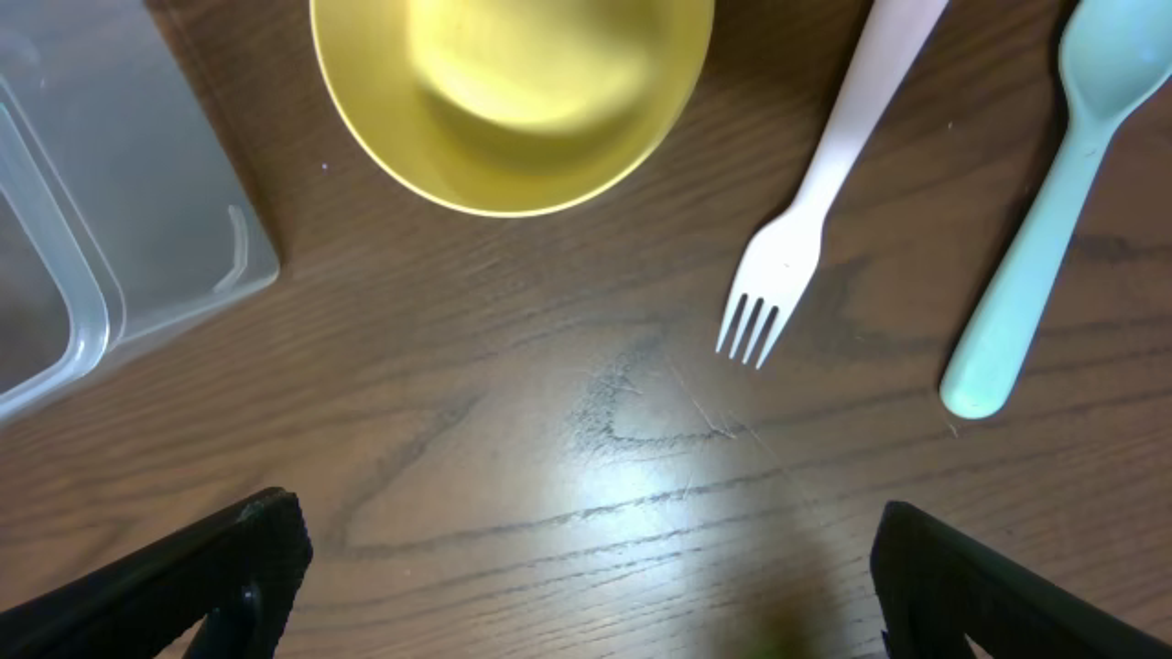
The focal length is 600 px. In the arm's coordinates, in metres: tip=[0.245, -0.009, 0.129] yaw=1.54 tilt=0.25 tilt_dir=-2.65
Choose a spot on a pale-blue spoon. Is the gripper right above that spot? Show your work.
Pale-blue spoon: at (1117, 39)
Going straight down, the gripper lands at: (629, 341)
Gap right in the image ≈ 0.149 m
Gap up in the image ≈ 0.105 m
Image right, in the arm's axes = (cos(yaw), sin(yaw)) = (cos(1.54), sin(1.54)) = (0.031, 1.000)
Image up, in the arm's axes = (-sin(yaw), cos(yaw)) = (-1.000, 0.031)
Move = gap right * image right + gap up * image up = 0.149 * (0.031, 1.000) + 0.105 * (-1.000, 0.031) = (-0.100, 0.152) m
New position = tip + move = (0.245, -0.009) + (-0.100, 0.152) = (0.145, 0.143) m
Distance to move = sqrt((-0.100)^2 + 0.152^2) = 0.182 m
Lined up (within 0.02 m)? 0.182 >= 0.02, so no
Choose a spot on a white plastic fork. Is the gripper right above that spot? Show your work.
White plastic fork: at (779, 262)
Going straight down, the gripper lands at: (629, 341)
Gap right in the image ≈ 0.054 m
Gap up in the image ≈ 0.033 m
Image right, in the arm's axes = (cos(yaw), sin(yaw)) = (cos(1.54), sin(1.54)) = (0.031, 1.000)
Image up, in the arm's axes = (-sin(yaw), cos(yaw)) = (-1.000, 0.031)
Move = gap right * image right + gap up * image up = 0.054 * (0.031, 1.000) + 0.033 * (-1.000, 0.031) = (-0.031, 0.055) m
New position = tip + move = (0.245, -0.009) + (-0.031, 0.055) = (0.214, 0.046) m
Distance to move = sqrt((-0.031)^2 + 0.055^2) = 0.063 m
Lined up (within 0.02 m)? 0.063 >= 0.02, so no
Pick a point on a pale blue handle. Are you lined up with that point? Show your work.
Pale blue handle: at (982, 372)
Going straight down, the gripper lands at: (629, 341)
Gap right in the image ≈ 0.127 m
Gap up in the image ≈ -0.005 m
Image right, in the arm's axes = (cos(yaw), sin(yaw)) = (cos(1.54), sin(1.54)) = (0.031, 1.000)
Image up, in the arm's axes = (-sin(yaw), cos(yaw)) = (-1.000, 0.031)
Move = gap right * image right + gap up * image up = 0.127 * (0.031, 1.000) + (-0.005) * (-1.000, 0.031) = (0.009, 0.127) m
New position = tip + move = (0.245, -0.009) + (0.009, 0.127) = (0.254, 0.118) m
Distance to move = sqrt(0.009^2 + 0.127^2) = 0.127 m
Lined up (within 0.02 m)? 0.127 >= 0.02, so no
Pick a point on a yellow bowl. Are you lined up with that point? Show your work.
Yellow bowl: at (510, 99)
Going straight down, the gripper lands at: (629, 341)
Gap right in the image ≈ -0.045 m
Gap up in the image ≈ 0.091 m
Image right, in the arm's axes = (cos(yaw), sin(yaw)) = (cos(1.54), sin(1.54)) = (0.031, 1.000)
Image up, in the arm's axes = (-sin(yaw), cos(yaw)) = (-1.000, 0.031)
Move = gap right * image right + gap up * image up = -0.045 * (0.031, 1.000) + 0.091 * (-1.000, 0.031) = (-0.092, -0.042) m
New position = tip + move = (0.245, -0.009) + (-0.092, -0.042) = (0.153, -0.051) m
Distance to move = sqrt((-0.092)^2 + (-0.042)^2) = 0.101 m
Lined up (within 0.02 m)? 0.101 >= 0.02, so no
